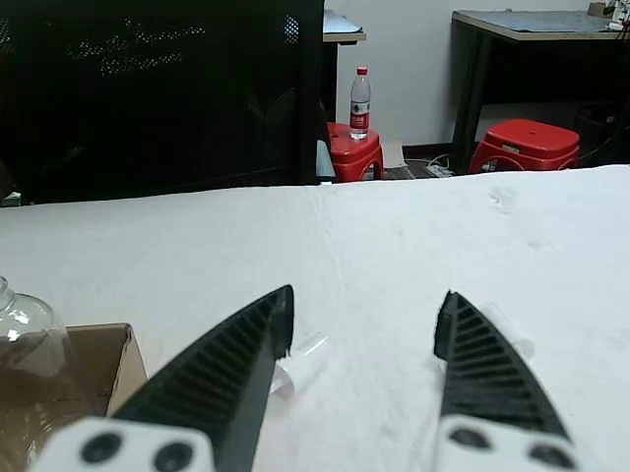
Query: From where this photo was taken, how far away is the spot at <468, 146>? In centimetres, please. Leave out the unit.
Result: 200.1
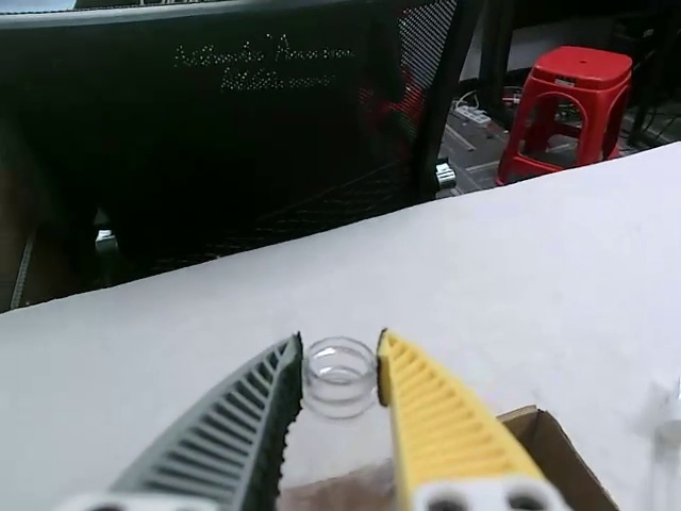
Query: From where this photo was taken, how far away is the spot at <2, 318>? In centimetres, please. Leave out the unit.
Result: 40.8
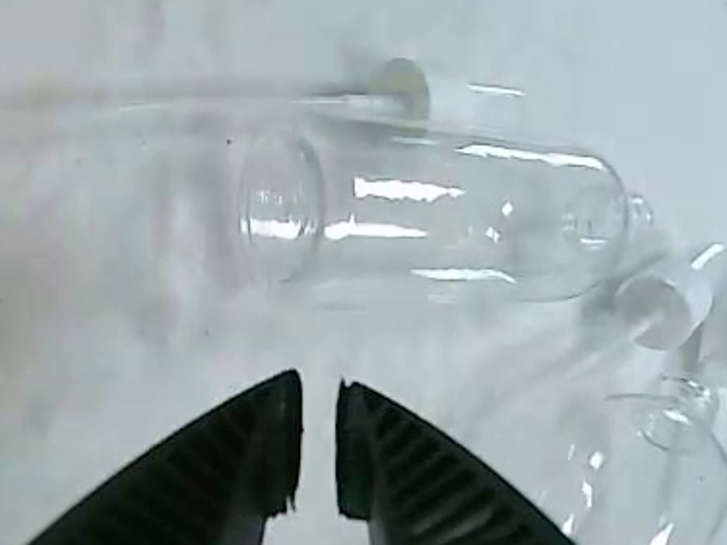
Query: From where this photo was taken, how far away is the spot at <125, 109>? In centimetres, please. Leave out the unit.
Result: 18.7
